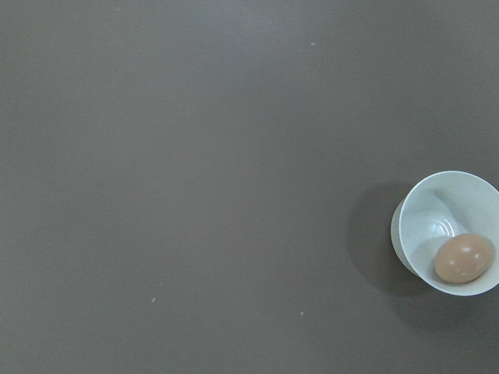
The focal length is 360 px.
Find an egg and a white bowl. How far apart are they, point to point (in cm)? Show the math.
Egg: at (465, 256), depth: about 35.1 cm
White bowl: at (451, 204), depth: about 39.1 cm
Gap across the image: about 5.0 cm
Depth gap = 39.1 - 35.1 = 4.0 cm
Total distance = sqrt(gap across the image^2 + depth gap^2) = sqrt(5.0^2 + 4.0^2) = 6.4 cm
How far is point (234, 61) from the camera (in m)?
0.42
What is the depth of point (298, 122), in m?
0.41
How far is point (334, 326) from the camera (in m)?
0.37
